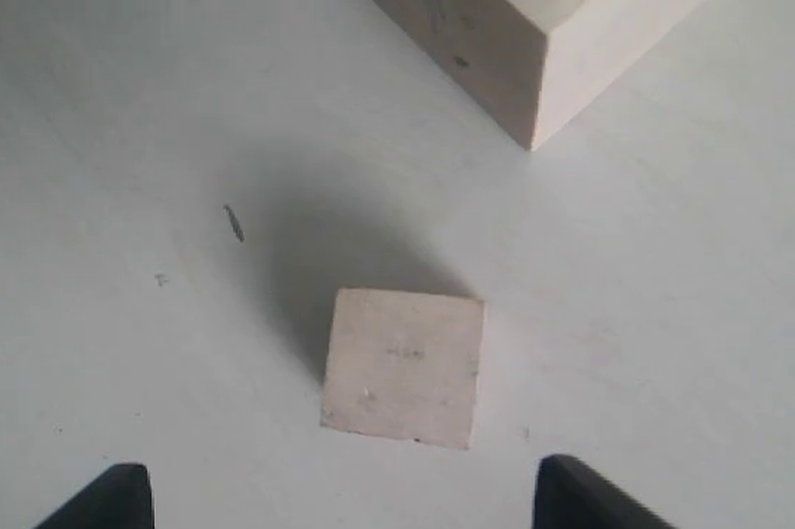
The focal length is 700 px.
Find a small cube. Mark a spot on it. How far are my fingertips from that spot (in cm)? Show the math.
Where the fingertips would meet: pixel (344, 513), depth ≈ 12.0 cm
Small cube: pixel (402, 372), depth ≈ 18.1 cm
Forward = object depth - fingertip depth = 18.1 - 12.0 = 6.1 cm
Right of the fingertips ≈ 1.6 cm
Down from the fingertips ≈ -1.9 cm
Distance = sqrt(forward^2 + right^2 + down^2) = sqrt(6.1^2 + 1.6^2 + (-1.9)^2) = 6.6 cm
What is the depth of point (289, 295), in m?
0.232
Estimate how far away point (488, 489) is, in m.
0.212
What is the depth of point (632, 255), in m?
0.209
